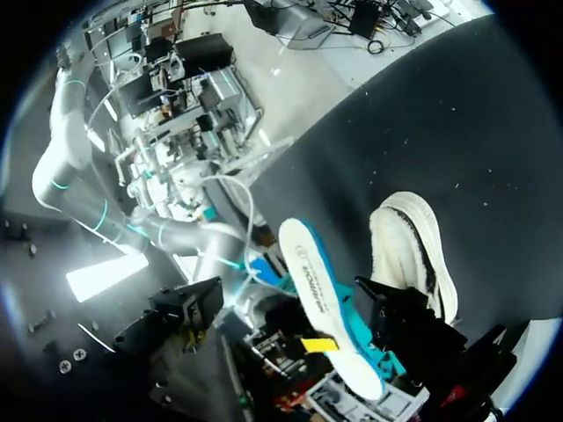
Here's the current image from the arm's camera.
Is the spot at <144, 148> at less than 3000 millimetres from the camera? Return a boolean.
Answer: True
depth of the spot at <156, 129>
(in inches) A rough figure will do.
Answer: 55 inches
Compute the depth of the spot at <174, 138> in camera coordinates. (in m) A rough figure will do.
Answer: 2.99 metres
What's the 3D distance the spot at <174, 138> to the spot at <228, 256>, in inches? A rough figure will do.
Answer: 147 inches
